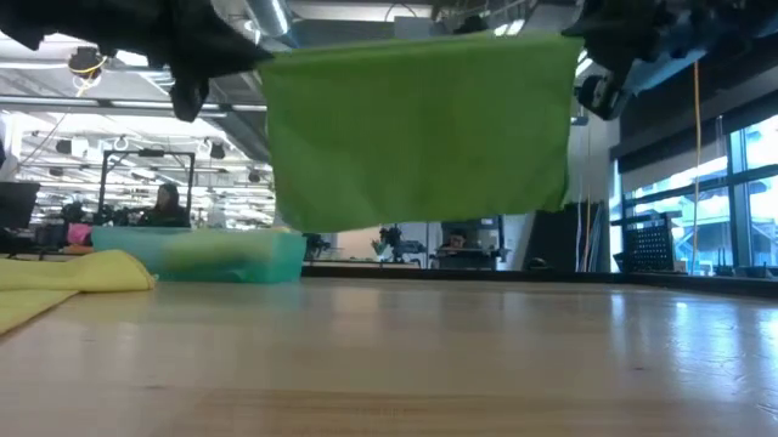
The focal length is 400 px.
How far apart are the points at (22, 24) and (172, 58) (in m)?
0.117
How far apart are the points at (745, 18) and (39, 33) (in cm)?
70.5
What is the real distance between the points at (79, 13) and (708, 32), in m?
0.591
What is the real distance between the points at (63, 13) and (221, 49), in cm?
12.7
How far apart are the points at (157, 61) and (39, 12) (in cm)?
9.2
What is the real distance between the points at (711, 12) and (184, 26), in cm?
50.2
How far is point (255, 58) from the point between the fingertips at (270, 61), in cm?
1.5
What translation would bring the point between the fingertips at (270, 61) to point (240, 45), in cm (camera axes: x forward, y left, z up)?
-1.7, 2.3, 0.8
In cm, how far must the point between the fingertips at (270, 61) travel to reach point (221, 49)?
4.5
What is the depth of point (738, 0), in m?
0.429
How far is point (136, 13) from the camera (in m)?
0.333
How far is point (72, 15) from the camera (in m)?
0.331
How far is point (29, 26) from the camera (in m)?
0.345
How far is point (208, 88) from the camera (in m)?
0.450
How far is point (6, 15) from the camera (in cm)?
32.7
